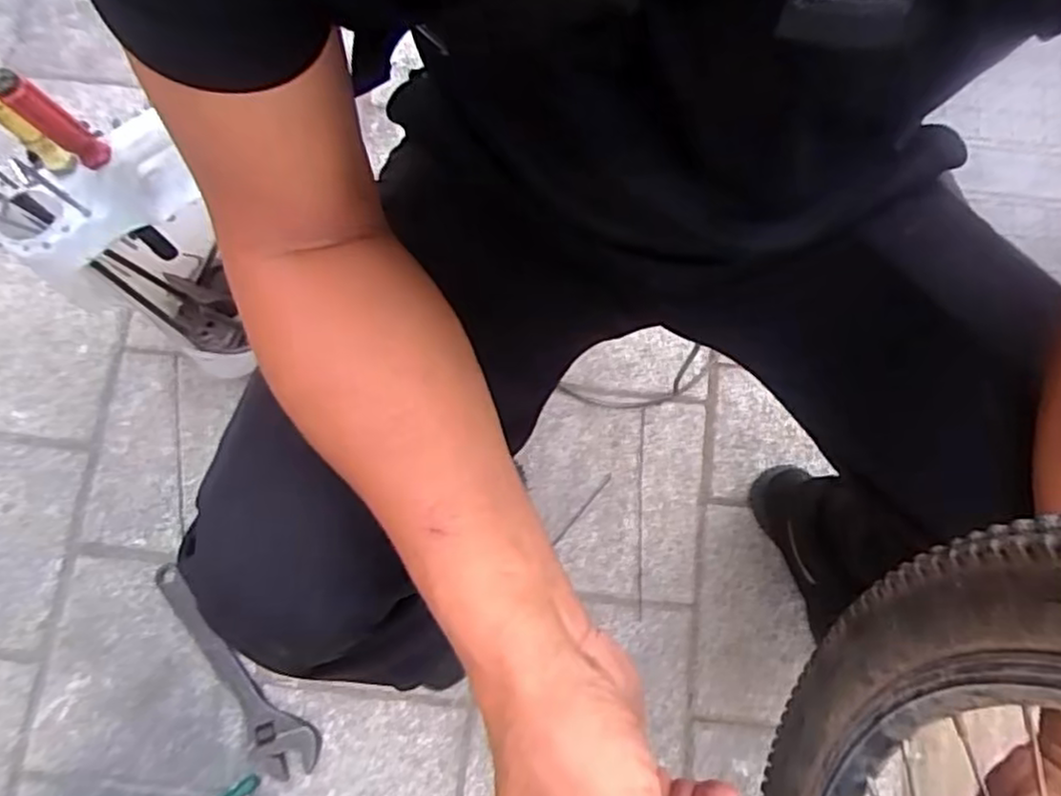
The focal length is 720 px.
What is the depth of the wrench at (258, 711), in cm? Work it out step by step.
Edge pixels: (171, 563), (287, 781)
Actual size parallel to the image plane ≈ 28.9 cm
Size in pixels = √((287 - 171)² + (781 - 563)²) = 247 px
Distance from the camera = focal length · actual size / size in pixels = 720 · 28.9 / 247 = 84.2 cm
